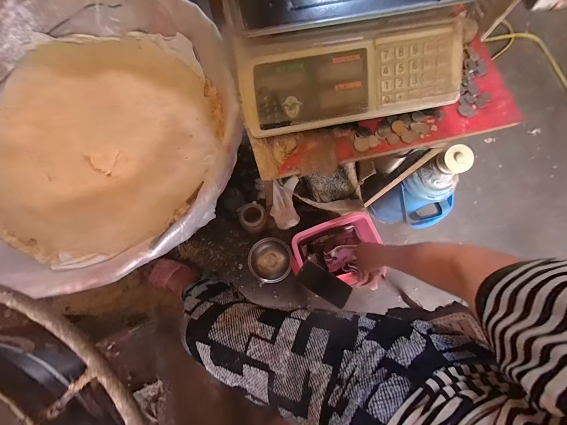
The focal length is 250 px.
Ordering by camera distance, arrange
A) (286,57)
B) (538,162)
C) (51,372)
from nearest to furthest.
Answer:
(286,57), (51,372), (538,162)

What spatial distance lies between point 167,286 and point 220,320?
19.11 inches

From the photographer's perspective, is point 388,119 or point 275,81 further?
point 388,119

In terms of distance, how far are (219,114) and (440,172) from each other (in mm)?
603

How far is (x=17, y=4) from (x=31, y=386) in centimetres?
89.4

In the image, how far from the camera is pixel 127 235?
0.62 metres

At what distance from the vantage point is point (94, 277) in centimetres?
45.8

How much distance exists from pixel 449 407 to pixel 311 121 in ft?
1.24

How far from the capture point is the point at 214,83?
72.4 cm

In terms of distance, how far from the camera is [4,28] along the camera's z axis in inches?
26.09

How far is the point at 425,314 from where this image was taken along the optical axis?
546 millimetres

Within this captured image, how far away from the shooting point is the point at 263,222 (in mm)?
785

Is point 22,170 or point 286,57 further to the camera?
point 22,170

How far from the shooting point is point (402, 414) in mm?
285

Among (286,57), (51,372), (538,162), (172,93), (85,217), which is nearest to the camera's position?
(286,57)

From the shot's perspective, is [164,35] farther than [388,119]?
Yes

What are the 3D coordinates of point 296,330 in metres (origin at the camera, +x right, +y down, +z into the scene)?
(0.021, 0.189, 0.406)

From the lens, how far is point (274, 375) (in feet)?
1.24

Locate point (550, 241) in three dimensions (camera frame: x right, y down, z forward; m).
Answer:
(1.058, 0.113, 1.003)

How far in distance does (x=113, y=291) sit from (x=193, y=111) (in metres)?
0.67

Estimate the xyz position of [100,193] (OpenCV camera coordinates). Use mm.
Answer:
(-451, -47, 624)

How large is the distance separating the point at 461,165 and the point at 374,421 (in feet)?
1.79

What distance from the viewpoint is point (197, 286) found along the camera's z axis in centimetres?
57.6
